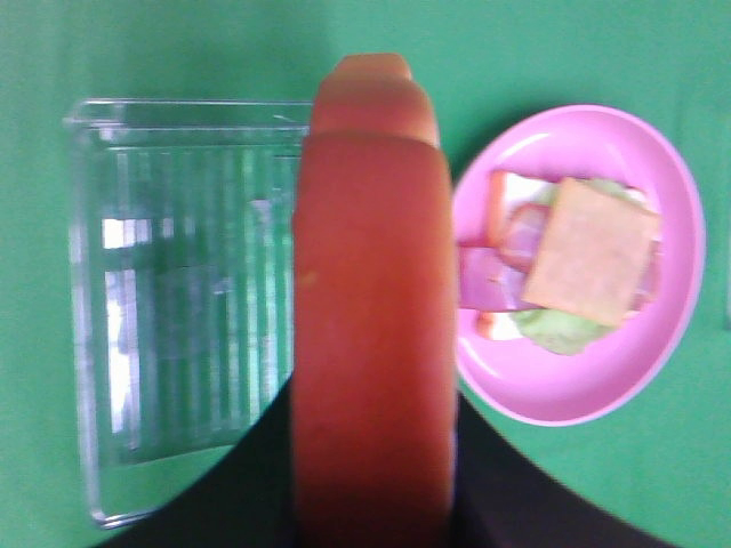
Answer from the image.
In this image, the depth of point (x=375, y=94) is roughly 3.1 inches.
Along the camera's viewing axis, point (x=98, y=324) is 11.9 inches out.
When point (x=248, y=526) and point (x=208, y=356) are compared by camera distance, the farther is point (x=208, y=356).
